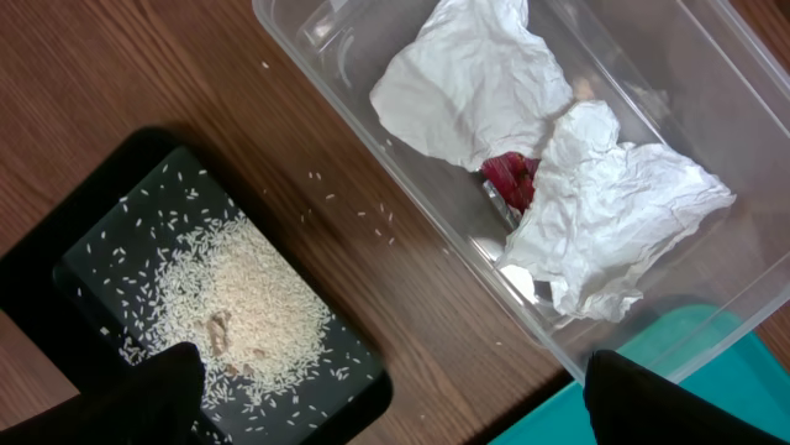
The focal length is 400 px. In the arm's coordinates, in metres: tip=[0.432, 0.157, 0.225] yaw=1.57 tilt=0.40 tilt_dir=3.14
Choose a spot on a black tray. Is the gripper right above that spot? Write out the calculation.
Black tray: pixel (58, 300)
Spot straight below the gripper: (394, 248)
Error right in the image ≈ -0.279 m
Error up in the image ≈ -0.046 m
Image right, in the arm's axes = (cos(yaw), sin(yaw)) = (cos(1.57), sin(1.57)) = (0.001, 1.000)
Image up, in the arm's axes = (-sin(yaw), cos(yaw)) = (-1.000, 0.001)
Move = error right × image right + error up × image up = -0.279 × (0.001, 1.000) + (-0.046) × (-1.000, 0.001) = (0.046, -0.279) m
Goal = tip + move = (0.432, 0.157) + (0.046, -0.279) = (0.478, -0.122) m
Distance to move = √(0.046² + (-0.279)²) = 0.283 m
Lined up (within 0.02 m)? 0.283 ≥ 0.02, so no
